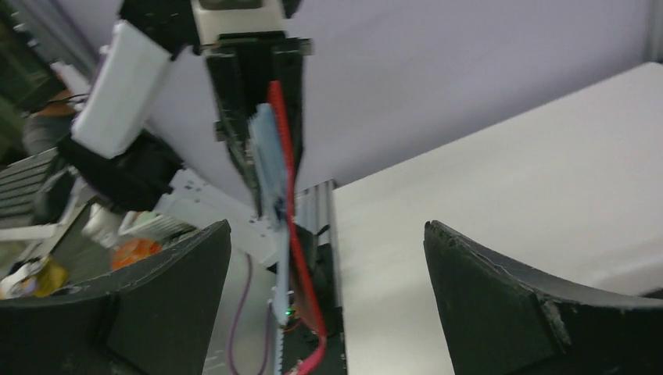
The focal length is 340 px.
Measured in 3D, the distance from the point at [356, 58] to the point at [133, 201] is 47.8 cm.
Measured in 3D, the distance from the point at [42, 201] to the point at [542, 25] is 94.5 cm.
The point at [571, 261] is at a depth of 47.1 cm.
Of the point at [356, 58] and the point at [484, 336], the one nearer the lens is the point at [484, 336].
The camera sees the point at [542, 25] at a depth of 64.3 cm.
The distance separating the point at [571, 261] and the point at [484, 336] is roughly 48.7 cm.
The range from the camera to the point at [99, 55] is 65.3 cm.
